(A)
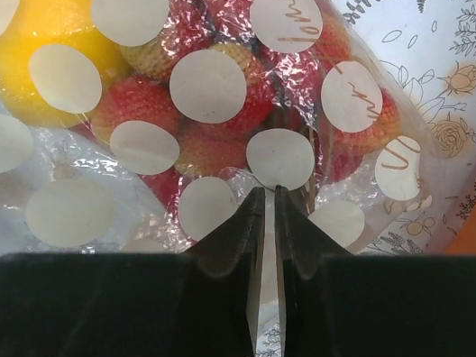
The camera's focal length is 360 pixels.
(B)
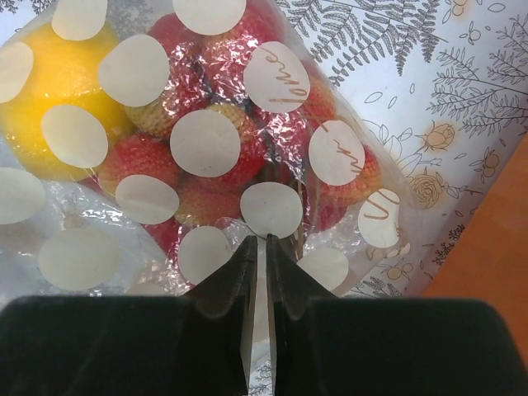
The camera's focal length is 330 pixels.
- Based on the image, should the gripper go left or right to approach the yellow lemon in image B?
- Left.
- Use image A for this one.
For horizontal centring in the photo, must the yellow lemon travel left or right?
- Right.
